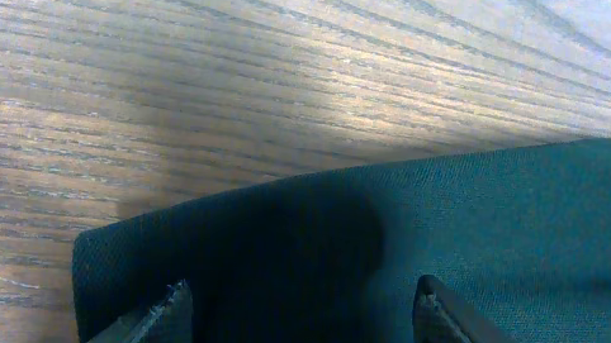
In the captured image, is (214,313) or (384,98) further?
(384,98)

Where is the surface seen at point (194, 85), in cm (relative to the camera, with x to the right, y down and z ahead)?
(-3.9, -3.0, 14.1)

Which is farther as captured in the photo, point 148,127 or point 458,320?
point 148,127

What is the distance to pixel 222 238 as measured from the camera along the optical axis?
11.6 centimetres

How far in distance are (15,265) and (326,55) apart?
0.408ft

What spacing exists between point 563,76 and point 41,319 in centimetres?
23.2

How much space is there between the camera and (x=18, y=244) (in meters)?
0.11

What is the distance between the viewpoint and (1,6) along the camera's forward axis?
0.430ft

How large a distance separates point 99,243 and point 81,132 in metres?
0.04

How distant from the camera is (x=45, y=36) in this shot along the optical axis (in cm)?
13.2

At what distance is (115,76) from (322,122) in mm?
73

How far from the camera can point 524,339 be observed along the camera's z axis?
0.478 feet

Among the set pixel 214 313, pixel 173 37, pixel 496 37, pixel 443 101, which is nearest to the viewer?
pixel 214 313

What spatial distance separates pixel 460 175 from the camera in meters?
0.14

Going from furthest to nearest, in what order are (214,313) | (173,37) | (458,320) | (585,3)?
(585,3)
(173,37)
(214,313)
(458,320)

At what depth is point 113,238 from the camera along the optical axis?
0.10 metres

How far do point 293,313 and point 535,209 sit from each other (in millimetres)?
99

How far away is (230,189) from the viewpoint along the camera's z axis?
13.1 cm

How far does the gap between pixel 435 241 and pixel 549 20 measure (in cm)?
15.3

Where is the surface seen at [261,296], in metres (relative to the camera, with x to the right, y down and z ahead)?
(-0.013, 0.036, 0.121)

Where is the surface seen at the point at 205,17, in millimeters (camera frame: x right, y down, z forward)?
(-38, -59, 153)

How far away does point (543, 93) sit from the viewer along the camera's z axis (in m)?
0.19
